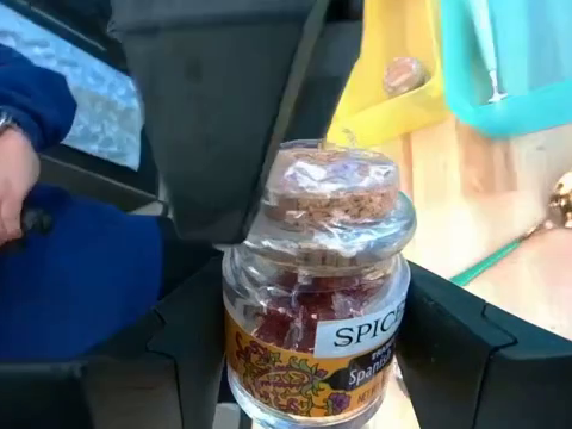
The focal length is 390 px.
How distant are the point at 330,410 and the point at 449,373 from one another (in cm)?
2.4

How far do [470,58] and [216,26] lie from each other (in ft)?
1.249

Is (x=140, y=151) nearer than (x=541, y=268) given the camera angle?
No

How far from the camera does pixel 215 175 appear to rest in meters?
0.062

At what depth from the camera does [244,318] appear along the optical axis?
0.075 meters

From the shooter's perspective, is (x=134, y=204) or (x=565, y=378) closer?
(x=565, y=378)

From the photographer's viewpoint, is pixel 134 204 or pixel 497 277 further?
pixel 134 204

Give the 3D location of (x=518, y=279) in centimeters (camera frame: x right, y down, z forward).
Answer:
(17.7, 4.9, 29.8)

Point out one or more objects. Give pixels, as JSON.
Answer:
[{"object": "glass spice jar", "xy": [315, 298]}]

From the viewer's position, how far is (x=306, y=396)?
0.247 ft

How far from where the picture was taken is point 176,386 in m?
0.060

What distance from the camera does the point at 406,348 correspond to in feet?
0.288

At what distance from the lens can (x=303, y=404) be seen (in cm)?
7.6

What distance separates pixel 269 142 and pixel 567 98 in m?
0.302

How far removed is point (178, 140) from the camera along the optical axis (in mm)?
61

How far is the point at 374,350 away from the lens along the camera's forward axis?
7.6 centimetres

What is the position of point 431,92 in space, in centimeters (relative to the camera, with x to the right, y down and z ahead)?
(12.5, -10.5, 33.4)

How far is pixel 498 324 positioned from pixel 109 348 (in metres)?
0.065
